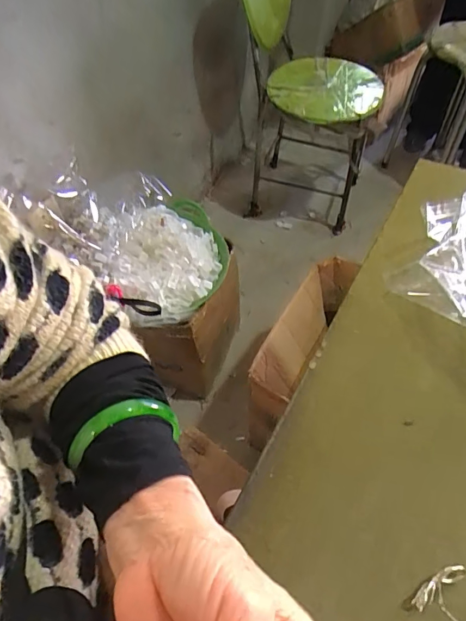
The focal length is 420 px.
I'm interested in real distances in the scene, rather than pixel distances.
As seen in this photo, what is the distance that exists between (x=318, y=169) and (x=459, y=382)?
1564 mm

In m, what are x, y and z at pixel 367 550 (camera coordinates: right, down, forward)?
(0.089, 0.159, 0.270)

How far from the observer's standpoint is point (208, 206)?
63.11 inches

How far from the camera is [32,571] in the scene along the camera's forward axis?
0.881 ft

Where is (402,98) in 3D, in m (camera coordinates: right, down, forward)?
(0.640, -0.795, 1.669)

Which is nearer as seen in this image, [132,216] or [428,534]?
[428,534]

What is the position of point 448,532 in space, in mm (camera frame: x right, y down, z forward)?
(146, 150, 275)

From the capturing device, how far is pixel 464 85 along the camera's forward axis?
1403 mm

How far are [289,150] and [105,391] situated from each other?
1680mm

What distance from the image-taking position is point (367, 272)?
0.429 m

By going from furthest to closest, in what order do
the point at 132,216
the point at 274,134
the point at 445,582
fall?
1. the point at 274,134
2. the point at 132,216
3. the point at 445,582

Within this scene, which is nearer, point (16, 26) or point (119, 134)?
point (16, 26)

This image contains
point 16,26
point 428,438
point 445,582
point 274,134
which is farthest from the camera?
point 274,134

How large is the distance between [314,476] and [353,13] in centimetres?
189.4

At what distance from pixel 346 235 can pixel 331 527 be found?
4.354ft

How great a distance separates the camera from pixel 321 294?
1.076 m

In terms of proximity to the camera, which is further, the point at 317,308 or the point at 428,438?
the point at 317,308

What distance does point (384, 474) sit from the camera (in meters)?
0.302

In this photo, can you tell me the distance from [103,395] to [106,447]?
44 mm

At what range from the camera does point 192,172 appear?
4.568 feet

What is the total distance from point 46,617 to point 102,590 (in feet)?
0.208

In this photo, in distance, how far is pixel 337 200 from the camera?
1483mm

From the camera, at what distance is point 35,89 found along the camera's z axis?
92.4 centimetres
